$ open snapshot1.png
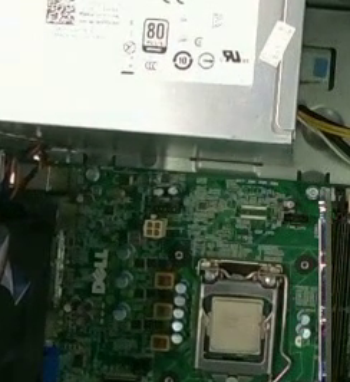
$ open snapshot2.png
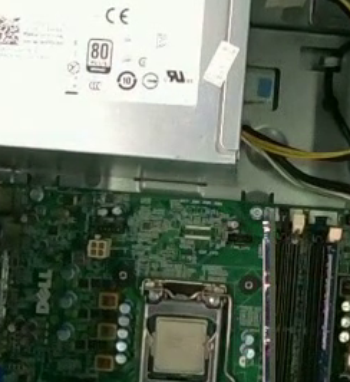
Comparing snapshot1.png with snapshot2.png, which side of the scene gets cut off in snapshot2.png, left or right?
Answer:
left
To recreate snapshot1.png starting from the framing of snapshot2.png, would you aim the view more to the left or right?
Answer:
left
